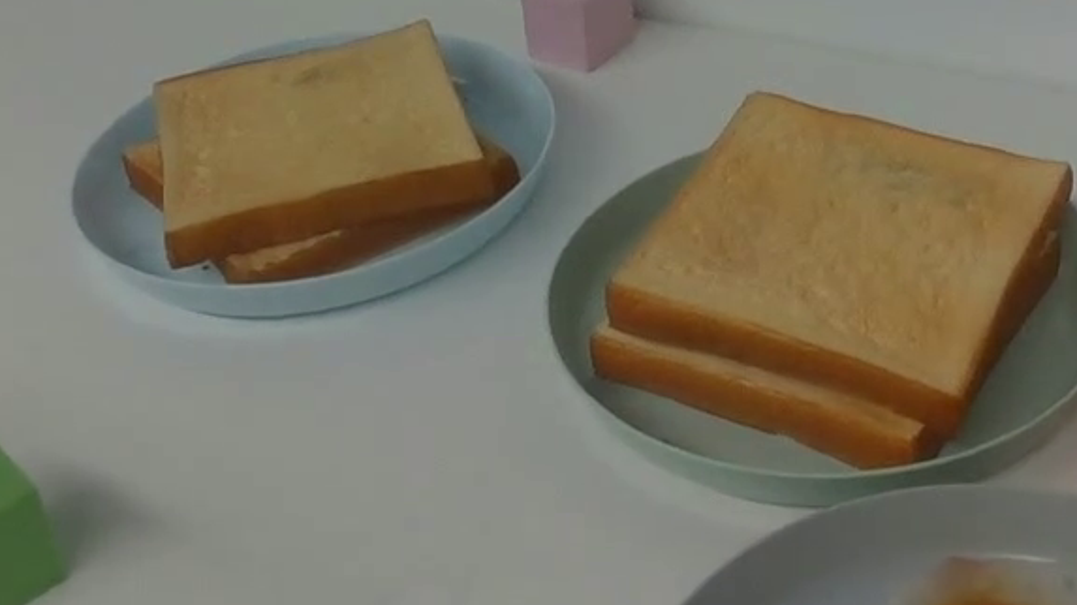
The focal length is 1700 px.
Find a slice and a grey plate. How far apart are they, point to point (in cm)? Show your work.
Slice: at (835, 421), depth: about 50.6 cm
Grey plate: at (735, 459), depth: about 51.8 cm
Offset across the image: about 3.2 cm
Depth offset = 51.8 - 50.6 = 1.2 cm
Straight-line distance = sqrt(offset across the image^2 + depth offset^2) = sqrt(3.2^2 + 1.2^2) = 3.4 cm
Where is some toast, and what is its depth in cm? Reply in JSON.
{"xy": [844, 262], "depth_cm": 53.5}
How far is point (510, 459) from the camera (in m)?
0.531
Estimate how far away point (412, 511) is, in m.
0.514
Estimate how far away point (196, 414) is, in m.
0.563
